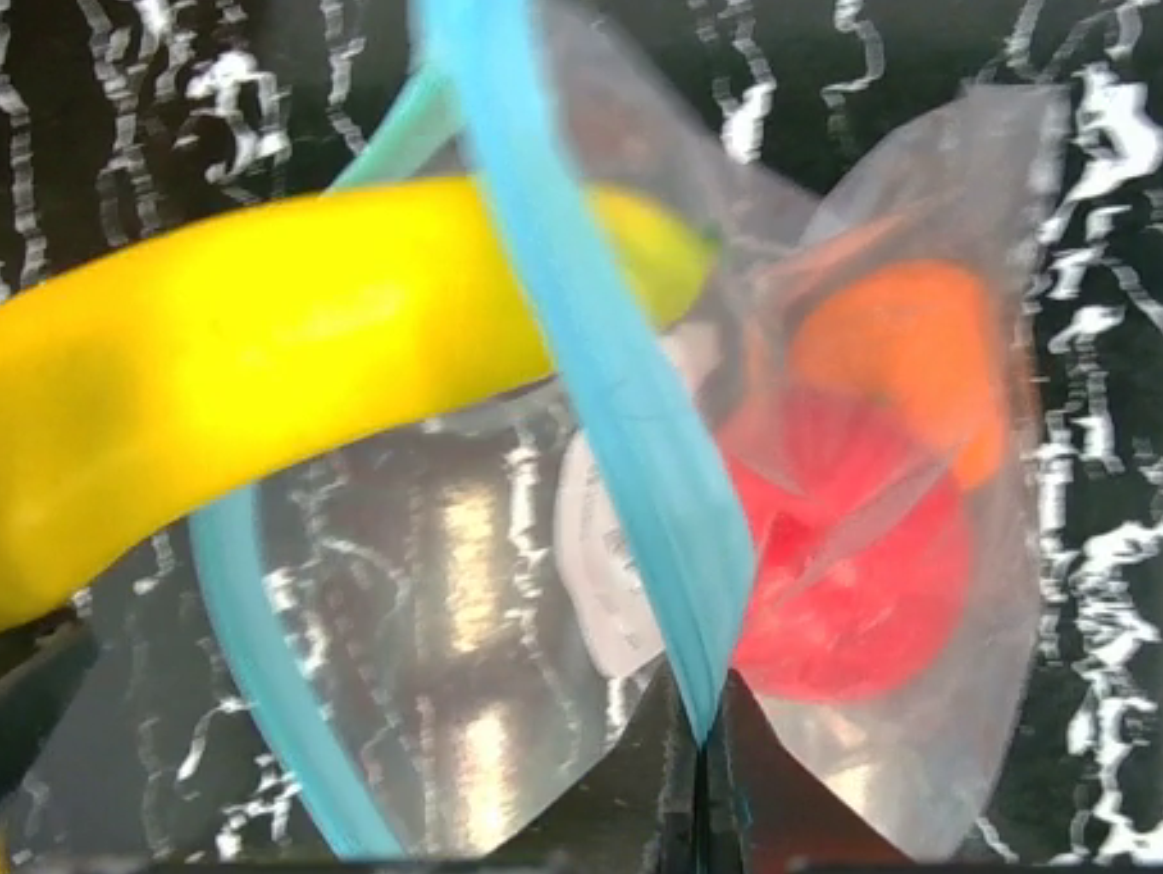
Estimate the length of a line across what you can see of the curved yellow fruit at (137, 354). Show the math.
Physical span ~ 3.1 cm
Endpoints: (94, 265), (208, 500)
Span in the image = sqrt((208 - 94)**2 + (500 - 265)**2) = 261 px
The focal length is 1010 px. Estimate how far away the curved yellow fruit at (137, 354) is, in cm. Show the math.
Depth = focal length * physical span / span in the image = 1010 * 3.1 / 261 = 12.0 cm
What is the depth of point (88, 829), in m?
0.410
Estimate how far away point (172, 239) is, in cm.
12.3
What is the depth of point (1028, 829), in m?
0.368
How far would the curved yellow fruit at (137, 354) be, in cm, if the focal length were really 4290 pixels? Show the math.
Depth = focal length * physical span / span in the image = 4290 * 3.1 / 261 = 51.0 cm
